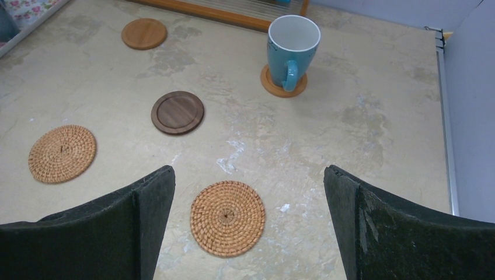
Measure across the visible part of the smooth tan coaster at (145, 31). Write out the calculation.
Actual size ~ 9.1 cm
Edges: (122, 39), (166, 28)
Size in the image = sqrt((166 - 122)**2 + (39 - 28)**2) = 45 px
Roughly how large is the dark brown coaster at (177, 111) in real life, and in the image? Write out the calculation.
Actual size ~ 9.0 cm
Edges: (151, 112), (204, 112)
Size in the image = 204 - 151 = 53 px
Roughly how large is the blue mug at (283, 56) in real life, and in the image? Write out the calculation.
Actual size ~ 11.3 cm
Edges: (272, 80), (303, 17)
Size in the image = sqrt((303 - 272)**2 + (80 - 17)**2) = 70 px
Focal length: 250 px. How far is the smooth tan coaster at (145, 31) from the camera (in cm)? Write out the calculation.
Distance = focal length * actual size / size in the image = 250 * 9.1 / 45 = 50.6 cm
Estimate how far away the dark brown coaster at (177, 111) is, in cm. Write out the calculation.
Distance = focal length * actual size / size in the image = 250 * 9.0 / 53 = 42.5 cm
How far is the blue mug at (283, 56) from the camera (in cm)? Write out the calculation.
Distance = focal length * actual size / size in the image = 250 * 11.3 / 70 = 40.4 cm
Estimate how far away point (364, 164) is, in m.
0.414
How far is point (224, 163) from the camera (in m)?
0.404
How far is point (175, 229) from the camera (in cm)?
35.4
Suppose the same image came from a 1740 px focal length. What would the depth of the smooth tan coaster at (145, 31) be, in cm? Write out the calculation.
Distance = focal length * actual size / size in the image = 1740 * 9.1 / 45 = 351.9 cm
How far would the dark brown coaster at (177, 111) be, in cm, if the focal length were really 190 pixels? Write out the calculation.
Distance = focal length * actual size / size in the image = 190 * 9.0 / 53 = 32.3 cm
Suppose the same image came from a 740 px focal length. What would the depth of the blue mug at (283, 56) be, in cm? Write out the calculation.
Distance = focal length * actual size / size in the image = 740 * 11.3 / 70 = 119.5 cm
